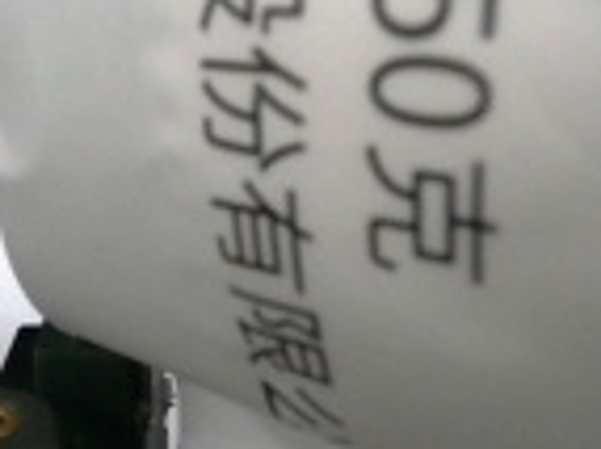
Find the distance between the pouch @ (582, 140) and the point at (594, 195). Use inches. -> approx 0.1 in
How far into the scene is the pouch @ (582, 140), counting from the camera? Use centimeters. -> 4.7 cm.
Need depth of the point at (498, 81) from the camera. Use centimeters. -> Looks like 4.8 cm.
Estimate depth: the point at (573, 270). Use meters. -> Close to 0.050 m.
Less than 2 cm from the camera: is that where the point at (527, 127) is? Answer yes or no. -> no
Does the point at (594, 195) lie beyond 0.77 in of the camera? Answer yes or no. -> yes
